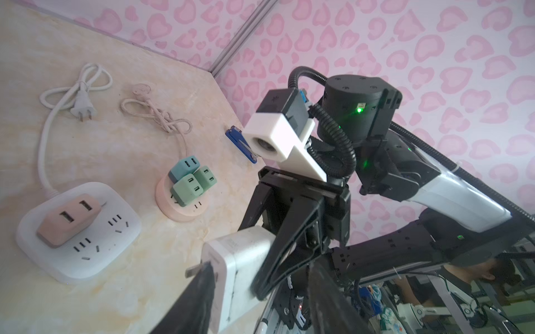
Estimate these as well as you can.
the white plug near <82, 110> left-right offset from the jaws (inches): left by 11.4
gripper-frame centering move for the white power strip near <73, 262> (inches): left by 8.2, down by 3.8
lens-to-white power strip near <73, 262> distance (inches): 8.2
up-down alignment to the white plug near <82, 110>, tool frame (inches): up by 1.1
